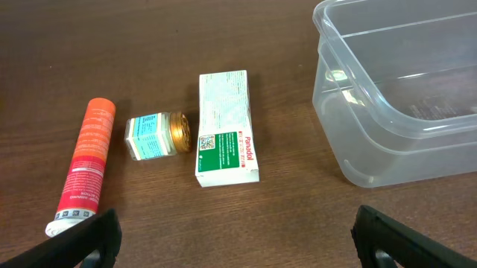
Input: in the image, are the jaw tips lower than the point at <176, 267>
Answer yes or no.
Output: no
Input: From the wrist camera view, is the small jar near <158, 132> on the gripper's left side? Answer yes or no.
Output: yes
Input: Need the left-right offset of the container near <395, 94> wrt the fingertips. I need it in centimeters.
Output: 16.6 cm right
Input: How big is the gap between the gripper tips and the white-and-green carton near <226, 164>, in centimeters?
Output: 10.4 cm
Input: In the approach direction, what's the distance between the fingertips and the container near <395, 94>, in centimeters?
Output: 17.9 cm
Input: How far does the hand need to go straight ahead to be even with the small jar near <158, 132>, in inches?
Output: 4.7 in
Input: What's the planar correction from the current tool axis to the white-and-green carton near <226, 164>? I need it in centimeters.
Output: 1.1 cm left, then 3.7 cm down
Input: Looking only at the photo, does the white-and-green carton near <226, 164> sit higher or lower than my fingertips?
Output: higher
